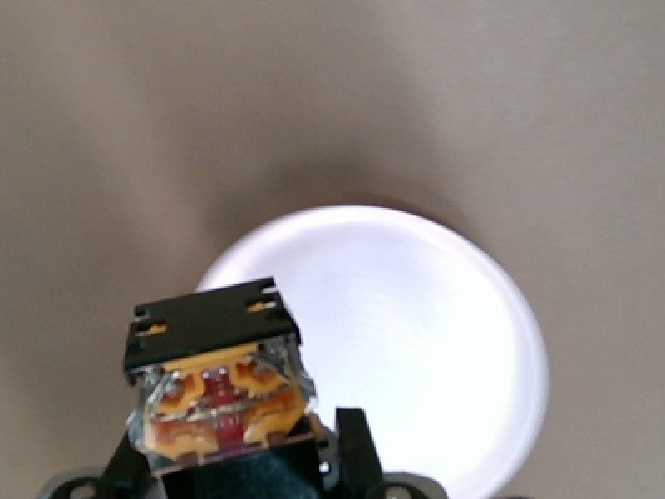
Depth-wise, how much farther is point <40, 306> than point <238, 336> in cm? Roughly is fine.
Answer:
23 centimetres.
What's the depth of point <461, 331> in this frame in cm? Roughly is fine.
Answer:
33 centimetres.
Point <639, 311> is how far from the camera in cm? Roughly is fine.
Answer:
33 centimetres.
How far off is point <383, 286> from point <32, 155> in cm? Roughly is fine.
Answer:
20 centimetres.
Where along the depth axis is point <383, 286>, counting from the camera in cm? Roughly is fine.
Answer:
33 centimetres.
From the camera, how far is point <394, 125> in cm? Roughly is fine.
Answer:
31 centimetres.
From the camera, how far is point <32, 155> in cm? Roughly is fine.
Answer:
34 centimetres.
